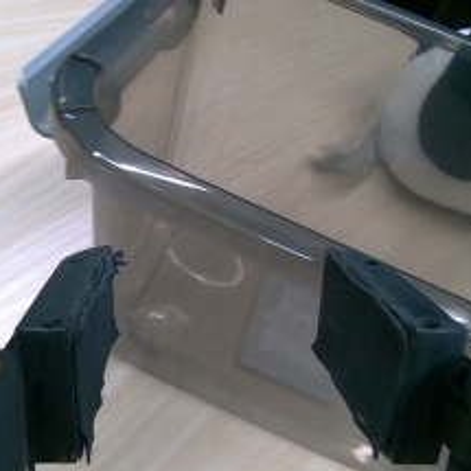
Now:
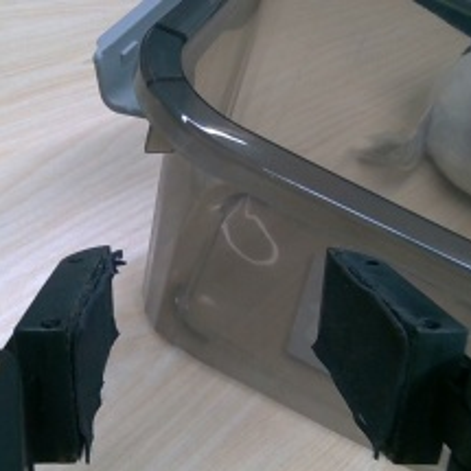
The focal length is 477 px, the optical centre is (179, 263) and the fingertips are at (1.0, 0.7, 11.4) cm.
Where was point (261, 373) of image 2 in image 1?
[213, 385]
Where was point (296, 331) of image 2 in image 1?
[248, 343]
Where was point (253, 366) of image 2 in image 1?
[205, 378]
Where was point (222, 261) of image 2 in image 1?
[169, 278]
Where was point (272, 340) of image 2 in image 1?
[224, 352]
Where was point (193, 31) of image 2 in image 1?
[110, 59]
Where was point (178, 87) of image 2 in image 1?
[89, 117]
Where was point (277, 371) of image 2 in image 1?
[229, 382]
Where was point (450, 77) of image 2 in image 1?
[395, 85]
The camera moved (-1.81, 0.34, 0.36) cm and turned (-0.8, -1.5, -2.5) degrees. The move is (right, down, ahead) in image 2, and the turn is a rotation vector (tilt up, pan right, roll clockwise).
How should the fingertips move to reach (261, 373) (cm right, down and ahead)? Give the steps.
In image 1: (213, 385)
Lens distortion: small
Corrected for the turn = (213, 385) rotated by (0.8, 1.5, 2.5) degrees = (220, 380)
Parallax in x = 220 − 261 = -41 px
Pixels from centre = 220 − 179 = 41 px
Depth = (focal length × move right − pixels from centre × move ahead) / parallax = (477 × (-1.81) − 41 × 0.36) / (-41) = (-863.37 − 14.76) / (-41) = -878.13 / (-41) = 21.4 cm
Right of the camera = (x − centre x) × depth / focal length = (261 − 179) × 21.4 / 477 = 3.7 cm
Down from the camera = (y − centre y) × depth / focal length = (373 − 263) × 21.4 / 477 = 4.9 cm
From the fingertips = (right, down, depth) − fingertips = (3.7, 4.9, 21.4) − (1.0, 0.7, 11.4) = (2.7, 4.2, 10.0) cm
Is that point where the fingertips would close? no
